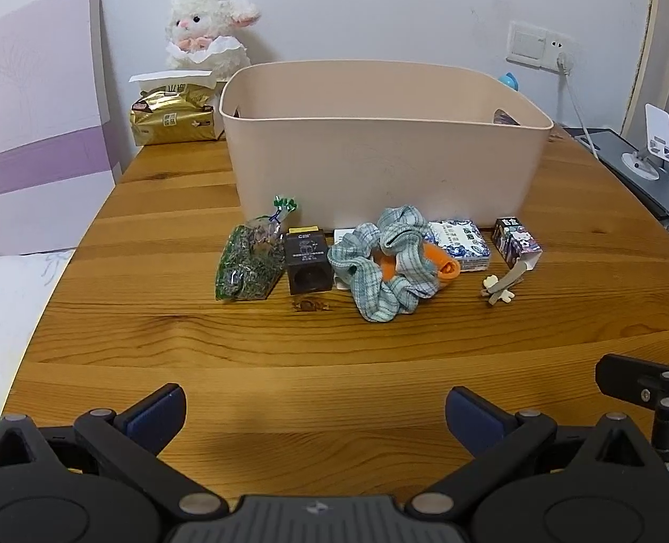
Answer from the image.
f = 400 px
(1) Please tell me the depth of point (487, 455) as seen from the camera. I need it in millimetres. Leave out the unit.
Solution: 74
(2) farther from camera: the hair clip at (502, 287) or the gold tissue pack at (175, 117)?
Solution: gold tissue pack
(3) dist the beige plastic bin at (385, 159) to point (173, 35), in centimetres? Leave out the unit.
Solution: 47
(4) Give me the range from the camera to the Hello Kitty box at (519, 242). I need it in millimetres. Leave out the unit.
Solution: 319
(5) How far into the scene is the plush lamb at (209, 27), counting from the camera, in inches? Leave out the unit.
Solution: 20
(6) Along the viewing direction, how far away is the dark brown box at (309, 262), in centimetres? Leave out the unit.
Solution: 28
